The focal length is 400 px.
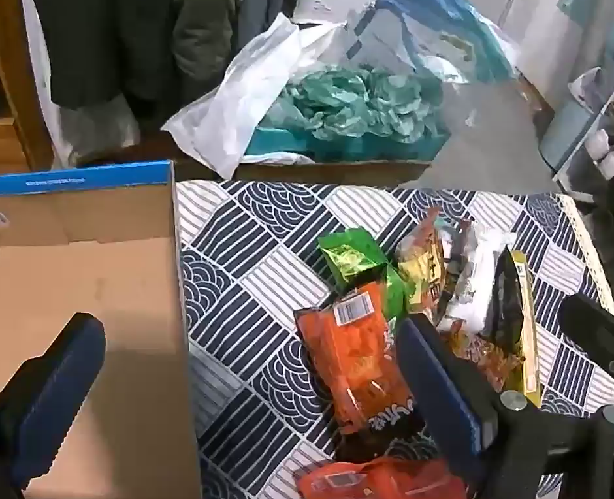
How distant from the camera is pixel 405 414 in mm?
288

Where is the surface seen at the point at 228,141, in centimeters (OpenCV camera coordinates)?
(-10.7, -14.9, 53.0)

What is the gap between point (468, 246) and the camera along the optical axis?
1.365 feet

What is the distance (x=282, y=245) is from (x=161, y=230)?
0.129 meters

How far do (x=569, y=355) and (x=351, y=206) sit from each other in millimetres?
367

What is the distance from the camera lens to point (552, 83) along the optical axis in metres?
1.461

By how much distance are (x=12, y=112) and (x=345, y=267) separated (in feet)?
2.383

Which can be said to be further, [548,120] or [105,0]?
[548,120]

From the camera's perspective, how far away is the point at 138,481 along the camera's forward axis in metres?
0.274

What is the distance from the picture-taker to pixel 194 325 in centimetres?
36.0

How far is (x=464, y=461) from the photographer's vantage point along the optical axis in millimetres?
75

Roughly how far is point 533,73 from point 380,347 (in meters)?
1.828

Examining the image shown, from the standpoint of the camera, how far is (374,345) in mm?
312

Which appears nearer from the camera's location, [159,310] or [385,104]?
[159,310]

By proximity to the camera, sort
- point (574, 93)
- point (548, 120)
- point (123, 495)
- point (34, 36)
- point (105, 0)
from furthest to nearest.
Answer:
point (548, 120) > point (574, 93) > point (34, 36) > point (105, 0) > point (123, 495)

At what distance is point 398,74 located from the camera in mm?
544

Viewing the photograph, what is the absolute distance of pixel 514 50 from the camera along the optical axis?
16.93 inches

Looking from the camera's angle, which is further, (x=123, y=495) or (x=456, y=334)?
(x=456, y=334)

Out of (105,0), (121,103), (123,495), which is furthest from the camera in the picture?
(121,103)

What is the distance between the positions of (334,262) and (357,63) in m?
0.413

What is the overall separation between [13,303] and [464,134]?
1.346 meters

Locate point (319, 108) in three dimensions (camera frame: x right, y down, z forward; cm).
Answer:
(2.0, -19.3, 52.7)

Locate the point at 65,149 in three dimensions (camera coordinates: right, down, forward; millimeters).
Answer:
(-472, -190, 667)
